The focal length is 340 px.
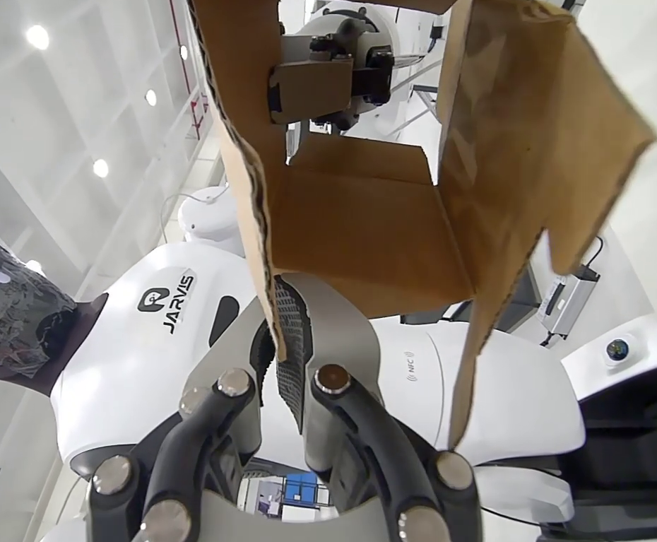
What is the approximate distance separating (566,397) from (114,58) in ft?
19.777

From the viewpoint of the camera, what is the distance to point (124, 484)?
6.1 centimetres

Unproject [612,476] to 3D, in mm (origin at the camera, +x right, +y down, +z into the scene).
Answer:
(574, 411, 650)

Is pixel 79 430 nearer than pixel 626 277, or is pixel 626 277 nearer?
pixel 79 430

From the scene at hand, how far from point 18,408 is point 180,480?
18.182 ft

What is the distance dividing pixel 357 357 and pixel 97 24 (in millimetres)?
5972

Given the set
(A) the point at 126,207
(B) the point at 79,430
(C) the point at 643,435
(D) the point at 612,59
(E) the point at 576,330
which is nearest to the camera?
(B) the point at 79,430

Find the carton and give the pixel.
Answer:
[358, 234]

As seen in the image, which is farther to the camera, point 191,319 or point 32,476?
point 32,476

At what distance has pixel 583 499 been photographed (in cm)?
64.2

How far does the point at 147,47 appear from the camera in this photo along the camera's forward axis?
503.8 centimetres

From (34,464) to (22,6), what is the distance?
546.8 centimetres

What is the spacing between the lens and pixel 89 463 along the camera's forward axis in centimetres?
29.2

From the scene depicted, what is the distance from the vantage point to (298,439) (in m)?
0.339

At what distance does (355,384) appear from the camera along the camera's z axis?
0.081m

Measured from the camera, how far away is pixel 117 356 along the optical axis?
1.018ft

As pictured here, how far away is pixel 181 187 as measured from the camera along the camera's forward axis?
19.480ft

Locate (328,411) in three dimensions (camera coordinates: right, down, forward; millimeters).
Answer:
(-1, 33, 77)
